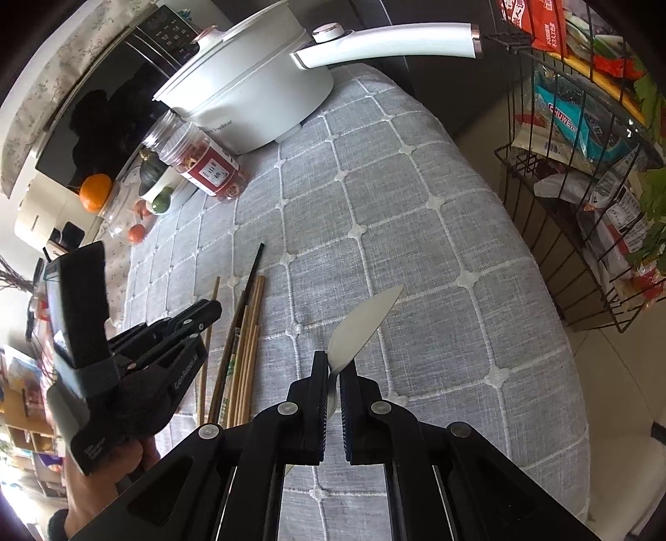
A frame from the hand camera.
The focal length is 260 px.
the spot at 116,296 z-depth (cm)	57.3
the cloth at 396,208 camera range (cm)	20.4
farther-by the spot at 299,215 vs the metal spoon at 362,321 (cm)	13.6
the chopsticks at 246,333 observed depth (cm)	22.9
